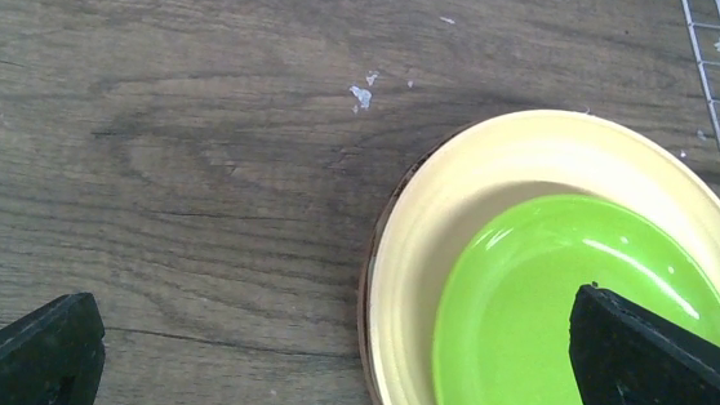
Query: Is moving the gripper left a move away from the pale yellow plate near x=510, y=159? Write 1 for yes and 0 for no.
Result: 1
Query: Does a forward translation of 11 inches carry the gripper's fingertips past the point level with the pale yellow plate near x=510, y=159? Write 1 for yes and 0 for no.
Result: 1
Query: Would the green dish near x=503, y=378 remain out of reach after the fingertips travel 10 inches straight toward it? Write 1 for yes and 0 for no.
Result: 0
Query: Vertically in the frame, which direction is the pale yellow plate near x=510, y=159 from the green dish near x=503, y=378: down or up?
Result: up
